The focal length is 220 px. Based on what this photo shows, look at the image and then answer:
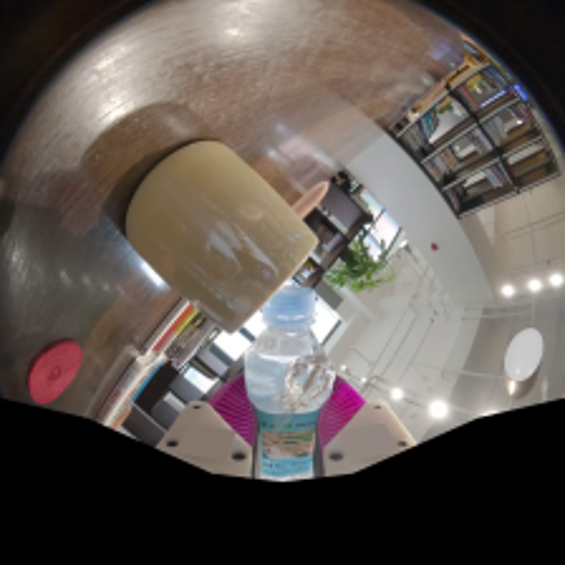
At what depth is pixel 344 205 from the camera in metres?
2.06

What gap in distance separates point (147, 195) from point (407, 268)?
24.712 feet

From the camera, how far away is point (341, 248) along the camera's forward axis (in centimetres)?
182.2

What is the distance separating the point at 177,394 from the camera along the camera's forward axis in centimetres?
137.3

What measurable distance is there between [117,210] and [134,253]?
52mm

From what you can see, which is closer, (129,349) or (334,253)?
(129,349)

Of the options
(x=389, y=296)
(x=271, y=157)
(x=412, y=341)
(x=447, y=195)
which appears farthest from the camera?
(x=389, y=296)

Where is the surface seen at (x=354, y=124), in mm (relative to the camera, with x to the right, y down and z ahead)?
(144, -318, 344)

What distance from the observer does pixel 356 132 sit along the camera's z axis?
1.414 ft

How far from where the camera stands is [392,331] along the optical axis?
514.2cm

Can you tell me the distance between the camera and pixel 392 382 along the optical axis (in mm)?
3800

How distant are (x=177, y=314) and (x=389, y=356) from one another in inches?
204.76

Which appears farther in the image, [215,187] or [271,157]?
[271,157]

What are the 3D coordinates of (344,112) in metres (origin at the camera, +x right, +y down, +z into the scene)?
(0.087, -0.242, 0.235)

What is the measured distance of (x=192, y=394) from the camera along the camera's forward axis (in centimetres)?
156.2

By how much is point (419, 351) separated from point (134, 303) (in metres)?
4.72

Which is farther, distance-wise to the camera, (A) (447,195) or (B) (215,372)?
(A) (447,195)

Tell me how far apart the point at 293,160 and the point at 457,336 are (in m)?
4.13

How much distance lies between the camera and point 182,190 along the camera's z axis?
80mm

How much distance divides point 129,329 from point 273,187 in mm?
284

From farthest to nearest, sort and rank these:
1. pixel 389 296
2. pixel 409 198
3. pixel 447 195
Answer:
pixel 389 296
pixel 409 198
pixel 447 195

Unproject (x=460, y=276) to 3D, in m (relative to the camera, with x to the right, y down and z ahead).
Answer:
(2.898, -0.092, 2.722)

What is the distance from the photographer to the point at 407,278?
6126mm
